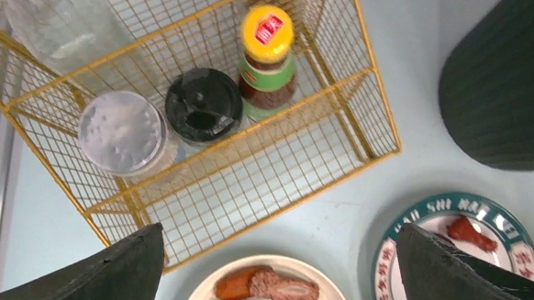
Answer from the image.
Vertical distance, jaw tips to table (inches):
12.3
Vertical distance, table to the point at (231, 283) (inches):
0.9
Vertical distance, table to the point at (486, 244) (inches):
0.8
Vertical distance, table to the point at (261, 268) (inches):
0.9
